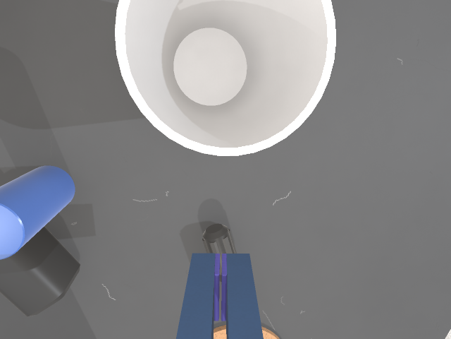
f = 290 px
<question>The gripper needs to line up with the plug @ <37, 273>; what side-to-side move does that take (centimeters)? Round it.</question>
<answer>10 cm to the left</answer>
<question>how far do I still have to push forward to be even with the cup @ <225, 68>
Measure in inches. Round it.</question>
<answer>3 in</answer>
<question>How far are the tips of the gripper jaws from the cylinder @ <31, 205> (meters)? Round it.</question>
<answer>0.10 m</answer>
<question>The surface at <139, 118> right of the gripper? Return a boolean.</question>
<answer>false</answer>
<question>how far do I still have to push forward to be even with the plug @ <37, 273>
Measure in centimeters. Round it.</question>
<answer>3 cm</answer>
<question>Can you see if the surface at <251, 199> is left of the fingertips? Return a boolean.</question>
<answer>false</answer>
